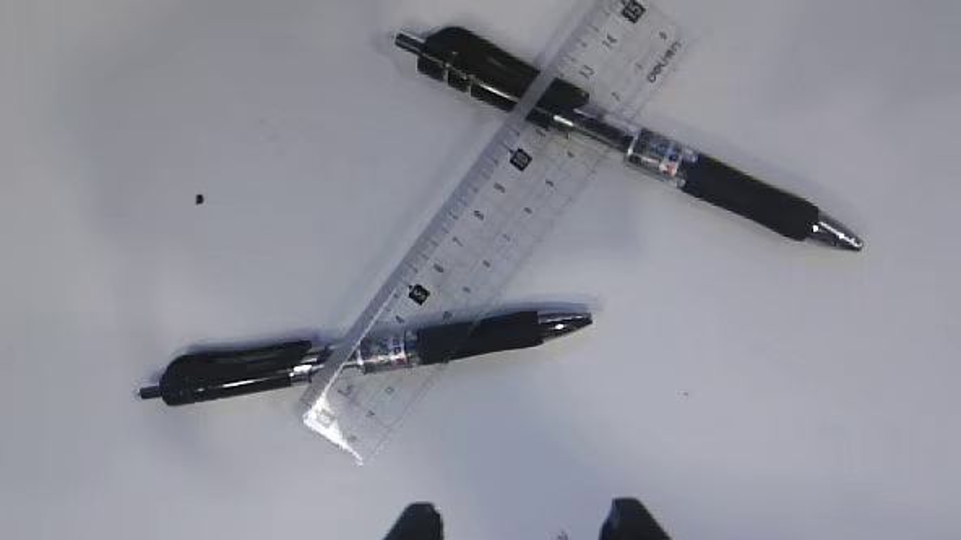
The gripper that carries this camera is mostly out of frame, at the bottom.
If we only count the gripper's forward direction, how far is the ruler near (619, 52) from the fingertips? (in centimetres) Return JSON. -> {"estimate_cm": 13.6}
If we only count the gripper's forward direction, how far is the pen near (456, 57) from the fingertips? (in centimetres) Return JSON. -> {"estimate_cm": 14.3}
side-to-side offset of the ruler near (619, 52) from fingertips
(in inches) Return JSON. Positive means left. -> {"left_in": -1.2}
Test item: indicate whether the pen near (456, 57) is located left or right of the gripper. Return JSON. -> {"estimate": "left"}
